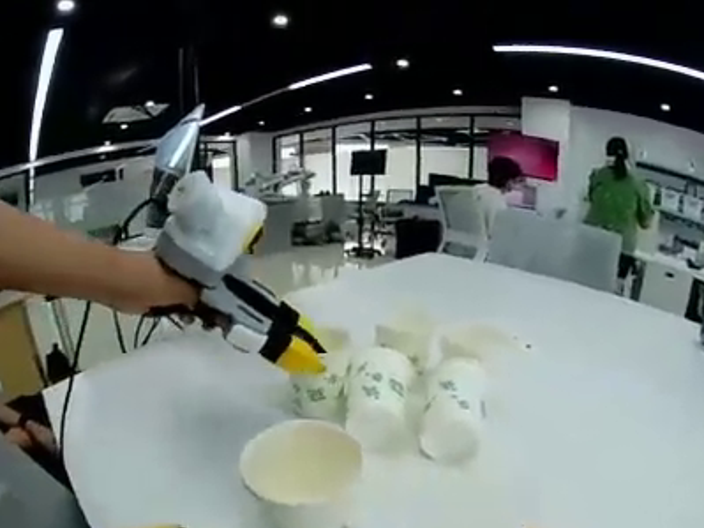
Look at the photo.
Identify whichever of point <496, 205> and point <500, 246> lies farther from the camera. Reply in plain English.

Point <496, 205> is more distant.

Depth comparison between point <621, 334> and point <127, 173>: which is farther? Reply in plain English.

Point <127, 173> is further away.

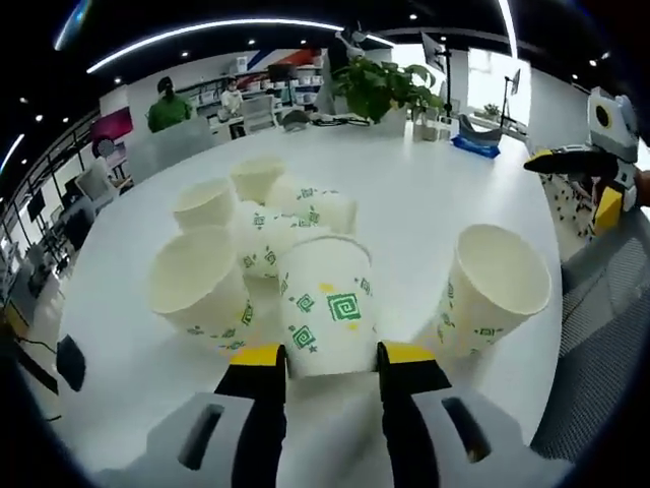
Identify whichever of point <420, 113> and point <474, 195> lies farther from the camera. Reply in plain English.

Point <420, 113> is more distant.

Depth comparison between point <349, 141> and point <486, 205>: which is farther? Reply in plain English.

Point <349, 141> is further away.

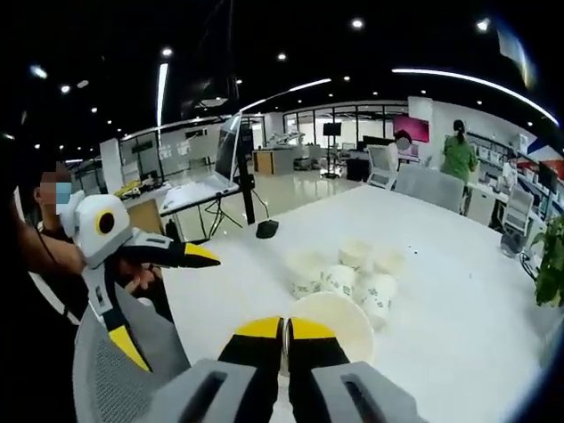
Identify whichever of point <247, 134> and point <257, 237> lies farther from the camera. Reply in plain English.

Point <247, 134> is more distant.

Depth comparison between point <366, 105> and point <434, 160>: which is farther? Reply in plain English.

Point <366, 105> is further away.

